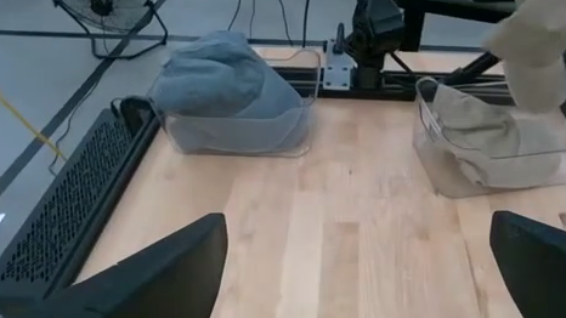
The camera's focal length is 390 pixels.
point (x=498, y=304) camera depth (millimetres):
441
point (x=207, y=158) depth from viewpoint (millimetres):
652
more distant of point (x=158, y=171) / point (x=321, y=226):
point (x=158, y=171)
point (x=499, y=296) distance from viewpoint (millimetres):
448
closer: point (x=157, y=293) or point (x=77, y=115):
point (x=157, y=293)
